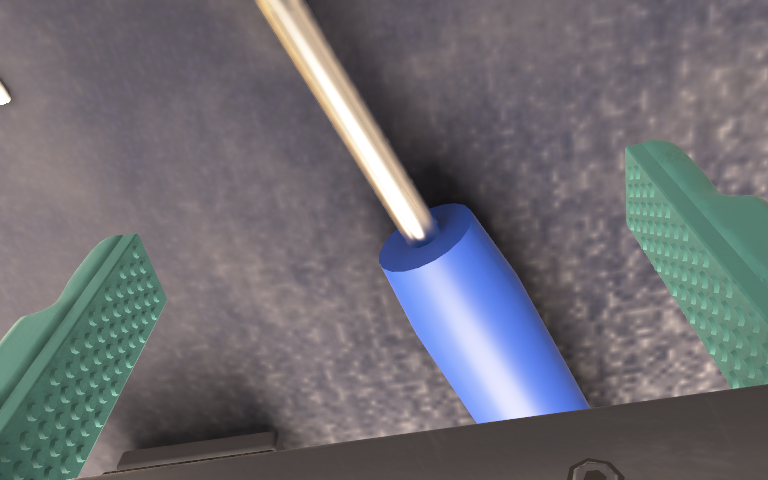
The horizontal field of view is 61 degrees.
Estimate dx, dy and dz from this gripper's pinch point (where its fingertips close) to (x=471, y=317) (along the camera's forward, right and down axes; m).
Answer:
(0.052, 0.028, 0.027)

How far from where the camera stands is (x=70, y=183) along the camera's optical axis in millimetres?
226

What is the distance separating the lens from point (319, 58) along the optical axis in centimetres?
17.9

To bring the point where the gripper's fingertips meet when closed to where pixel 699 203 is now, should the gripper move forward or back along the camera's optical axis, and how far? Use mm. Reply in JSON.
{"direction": "back", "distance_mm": 38}

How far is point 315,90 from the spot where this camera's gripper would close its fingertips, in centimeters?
5.3

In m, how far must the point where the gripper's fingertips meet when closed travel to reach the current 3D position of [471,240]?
0.056

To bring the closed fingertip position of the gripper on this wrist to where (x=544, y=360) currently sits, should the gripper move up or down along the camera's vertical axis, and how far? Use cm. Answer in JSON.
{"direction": "down", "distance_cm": 4.4}

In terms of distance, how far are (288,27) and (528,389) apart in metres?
0.137

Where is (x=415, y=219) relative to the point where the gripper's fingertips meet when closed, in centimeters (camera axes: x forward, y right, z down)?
(5.0, 1.1, -0.3)

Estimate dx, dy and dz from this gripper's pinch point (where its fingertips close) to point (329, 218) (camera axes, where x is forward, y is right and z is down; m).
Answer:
(0.079, -0.018, -0.005)

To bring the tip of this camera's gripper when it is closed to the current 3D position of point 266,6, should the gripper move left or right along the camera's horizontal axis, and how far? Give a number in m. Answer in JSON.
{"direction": "left", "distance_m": 0.030}

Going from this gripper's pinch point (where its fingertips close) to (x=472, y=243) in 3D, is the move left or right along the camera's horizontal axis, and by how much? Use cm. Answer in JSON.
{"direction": "right", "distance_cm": 2.8}

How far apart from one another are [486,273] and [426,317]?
0.077 feet

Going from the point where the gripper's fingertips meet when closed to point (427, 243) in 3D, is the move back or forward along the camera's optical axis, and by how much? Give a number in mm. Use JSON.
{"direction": "forward", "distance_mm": 54}

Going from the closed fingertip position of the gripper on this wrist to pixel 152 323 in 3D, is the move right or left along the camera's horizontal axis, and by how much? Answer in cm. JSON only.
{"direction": "left", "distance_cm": 5.3}

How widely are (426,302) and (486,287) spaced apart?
0.019 m

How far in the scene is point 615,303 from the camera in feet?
0.816

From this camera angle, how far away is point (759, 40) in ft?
0.654

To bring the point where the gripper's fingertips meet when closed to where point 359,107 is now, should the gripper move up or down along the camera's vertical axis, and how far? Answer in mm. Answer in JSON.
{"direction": "up", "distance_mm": 35}

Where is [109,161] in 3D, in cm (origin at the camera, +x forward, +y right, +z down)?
(22.2, -9.3, -2.6)
